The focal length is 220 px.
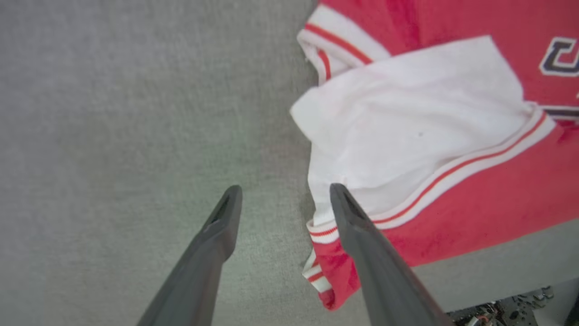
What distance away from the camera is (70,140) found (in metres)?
0.130

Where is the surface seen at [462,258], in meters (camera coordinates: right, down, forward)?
(0.137, 0.082, 0.167)

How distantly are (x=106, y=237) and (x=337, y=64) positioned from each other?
182 millimetres

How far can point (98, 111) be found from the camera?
0.418ft

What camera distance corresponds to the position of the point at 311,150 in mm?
138

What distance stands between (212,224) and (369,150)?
9.9cm

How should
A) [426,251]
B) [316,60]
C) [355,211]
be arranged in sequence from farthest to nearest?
[426,251], [316,60], [355,211]

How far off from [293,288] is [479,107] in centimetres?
17.6

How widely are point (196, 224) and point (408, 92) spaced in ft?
0.506

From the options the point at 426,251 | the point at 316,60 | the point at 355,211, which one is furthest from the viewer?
the point at 426,251

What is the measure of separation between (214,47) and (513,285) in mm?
303

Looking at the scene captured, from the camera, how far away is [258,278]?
0.521 ft

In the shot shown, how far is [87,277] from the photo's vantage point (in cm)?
14.8

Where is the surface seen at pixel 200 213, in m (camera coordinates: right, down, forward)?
(-0.057, 0.039, 0.142)

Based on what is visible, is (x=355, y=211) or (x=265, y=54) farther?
(x=265, y=54)

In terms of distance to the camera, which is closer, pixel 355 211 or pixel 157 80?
pixel 355 211

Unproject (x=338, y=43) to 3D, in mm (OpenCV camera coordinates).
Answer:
(27, -59, 117)

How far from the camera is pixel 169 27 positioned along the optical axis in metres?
0.122

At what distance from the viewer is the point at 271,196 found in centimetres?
14.3

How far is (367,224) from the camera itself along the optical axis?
0.075 metres

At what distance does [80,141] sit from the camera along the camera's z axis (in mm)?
130

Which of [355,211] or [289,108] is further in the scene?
[289,108]

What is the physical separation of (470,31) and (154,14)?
0.182 meters
